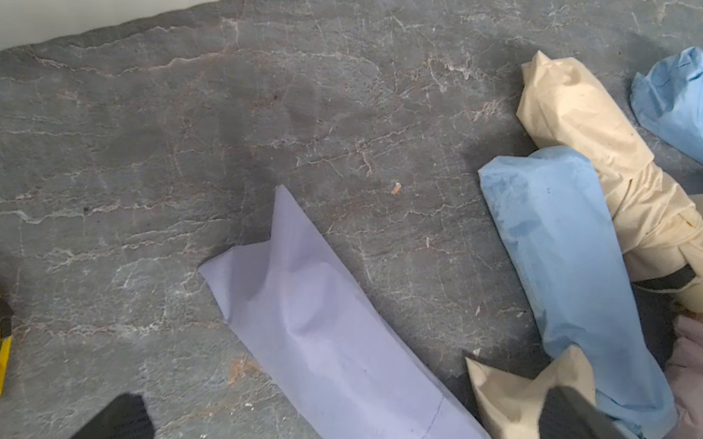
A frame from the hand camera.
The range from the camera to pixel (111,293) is 0.221 metres.
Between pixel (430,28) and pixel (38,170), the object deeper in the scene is pixel (430,28).
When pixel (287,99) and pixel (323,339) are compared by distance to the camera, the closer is pixel (323,339).
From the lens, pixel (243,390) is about 0.235 metres away.
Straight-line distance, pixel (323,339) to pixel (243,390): 0.066 metres.
